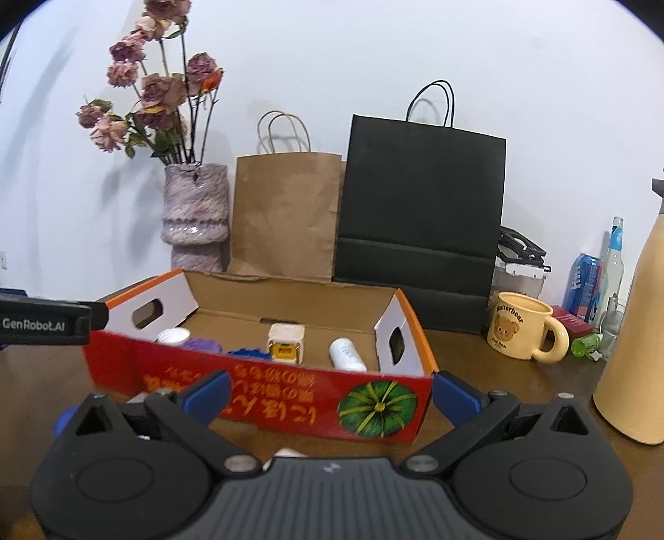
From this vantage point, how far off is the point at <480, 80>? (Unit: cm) 44.2cm
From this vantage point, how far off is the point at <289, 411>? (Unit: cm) 22.7cm
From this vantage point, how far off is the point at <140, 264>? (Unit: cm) 67.4cm
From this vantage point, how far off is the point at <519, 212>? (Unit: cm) 51.7cm
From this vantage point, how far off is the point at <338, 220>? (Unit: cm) 52.7cm
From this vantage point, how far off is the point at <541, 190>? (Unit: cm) 49.4cm
